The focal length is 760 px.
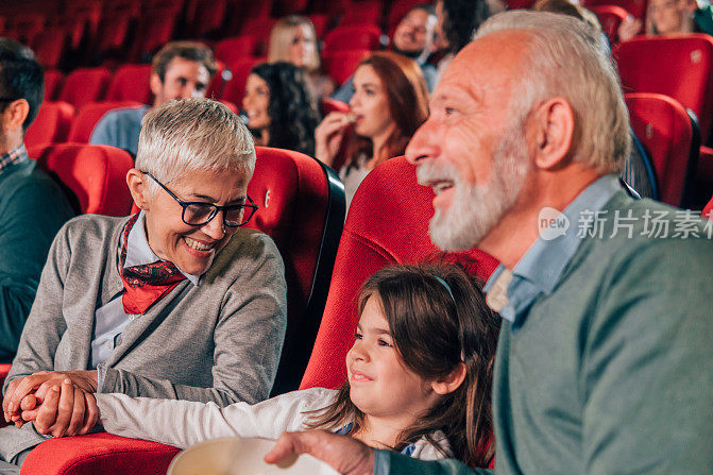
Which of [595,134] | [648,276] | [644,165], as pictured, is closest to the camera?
[648,276]

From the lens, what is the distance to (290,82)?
7.93 feet

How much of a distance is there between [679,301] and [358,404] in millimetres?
510

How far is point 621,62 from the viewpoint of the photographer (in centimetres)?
257

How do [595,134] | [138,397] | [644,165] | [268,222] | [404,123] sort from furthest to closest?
[404,123], [644,165], [268,222], [138,397], [595,134]

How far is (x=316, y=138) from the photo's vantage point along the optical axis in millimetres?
2376

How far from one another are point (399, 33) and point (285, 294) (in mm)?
2275

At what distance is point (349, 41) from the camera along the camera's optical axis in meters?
4.27

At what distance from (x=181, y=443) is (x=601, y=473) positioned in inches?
24.2

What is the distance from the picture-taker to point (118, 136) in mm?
2585

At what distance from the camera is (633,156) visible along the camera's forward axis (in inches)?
59.3

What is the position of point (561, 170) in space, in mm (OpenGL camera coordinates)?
(182, 60, -679)

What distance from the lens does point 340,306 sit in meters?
1.18

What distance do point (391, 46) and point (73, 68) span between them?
3318mm

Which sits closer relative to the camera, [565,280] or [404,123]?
[565,280]

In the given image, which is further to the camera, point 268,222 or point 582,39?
point 268,222

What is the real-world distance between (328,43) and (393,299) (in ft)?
11.9

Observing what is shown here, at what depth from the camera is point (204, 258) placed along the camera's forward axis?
1133 mm

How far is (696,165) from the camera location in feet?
5.94

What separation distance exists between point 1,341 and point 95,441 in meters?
0.52

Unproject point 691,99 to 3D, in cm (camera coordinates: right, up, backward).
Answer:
(104, 43, -237)

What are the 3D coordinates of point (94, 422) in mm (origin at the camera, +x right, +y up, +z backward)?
(-344, -242, -1002)

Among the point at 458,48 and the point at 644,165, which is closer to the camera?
the point at 644,165
